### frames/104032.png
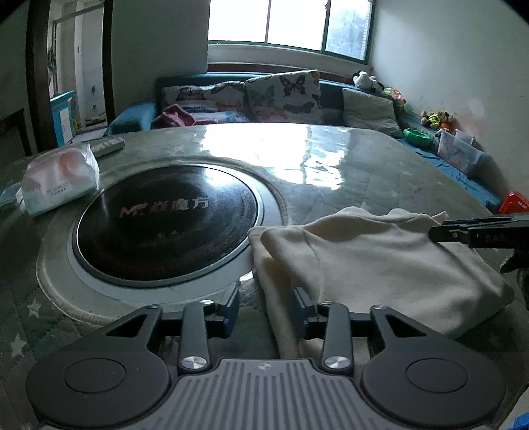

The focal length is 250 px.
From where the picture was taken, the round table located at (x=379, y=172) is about 16.5 inches away.
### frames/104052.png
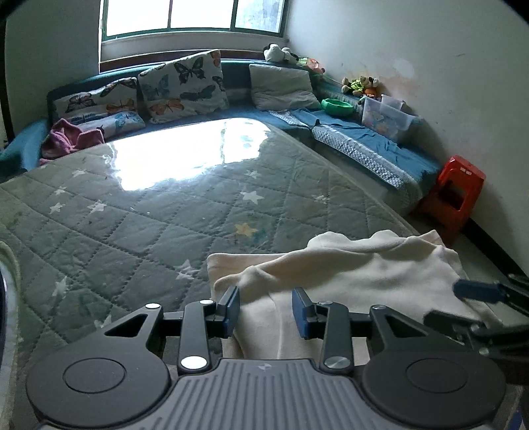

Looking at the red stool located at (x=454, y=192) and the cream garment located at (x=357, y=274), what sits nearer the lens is the cream garment.
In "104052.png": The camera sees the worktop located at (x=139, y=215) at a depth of 10.0 inches.
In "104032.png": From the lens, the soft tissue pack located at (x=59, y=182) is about 9.4 inches away.
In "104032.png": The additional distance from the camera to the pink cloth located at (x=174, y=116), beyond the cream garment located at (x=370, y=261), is 44.0 inches.
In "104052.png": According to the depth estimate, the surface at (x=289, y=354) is 5.5 inches from the camera.
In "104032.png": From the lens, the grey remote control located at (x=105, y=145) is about 15.5 inches away.
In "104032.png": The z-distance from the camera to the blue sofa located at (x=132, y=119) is 41.5 inches.
